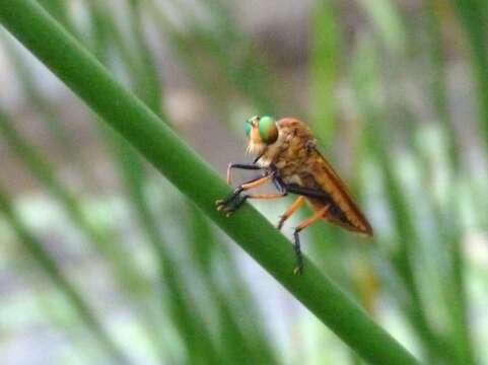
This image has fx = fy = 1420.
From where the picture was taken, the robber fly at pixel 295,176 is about 17.6 cm away.
